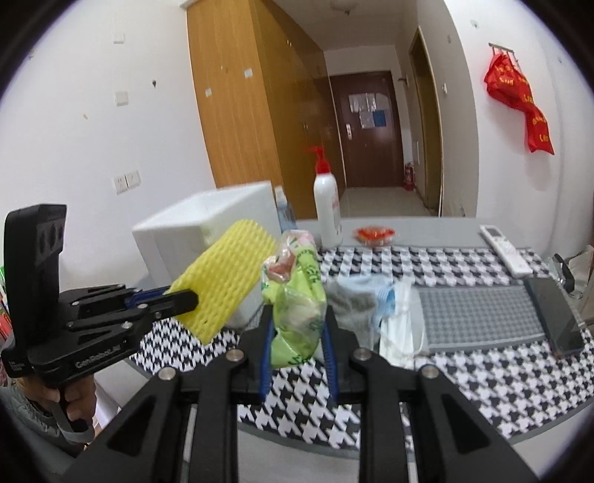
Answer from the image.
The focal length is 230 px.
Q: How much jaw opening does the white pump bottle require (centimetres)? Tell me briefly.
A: Probably around 4.6 centimetres.
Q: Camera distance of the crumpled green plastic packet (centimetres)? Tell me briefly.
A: Somewhere near 9.8 centimetres.
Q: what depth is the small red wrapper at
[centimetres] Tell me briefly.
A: Approximately 43.5 centimetres.
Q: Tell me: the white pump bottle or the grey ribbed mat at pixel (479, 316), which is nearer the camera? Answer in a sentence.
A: I'd say the grey ribbed mat.
